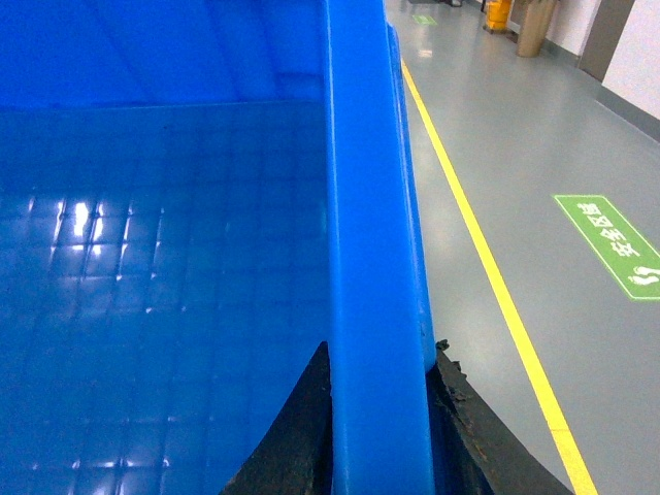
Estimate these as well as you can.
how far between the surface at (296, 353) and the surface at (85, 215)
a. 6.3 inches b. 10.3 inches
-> a.
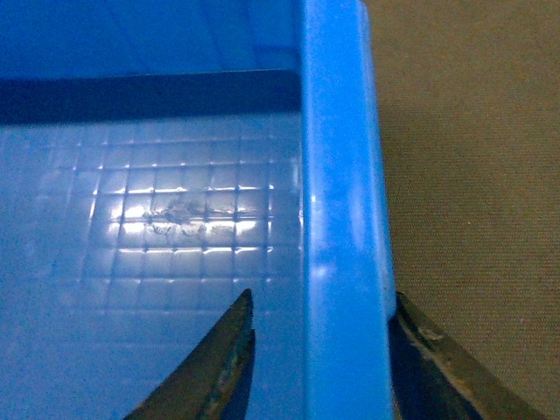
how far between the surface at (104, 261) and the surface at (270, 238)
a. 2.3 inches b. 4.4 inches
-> b.
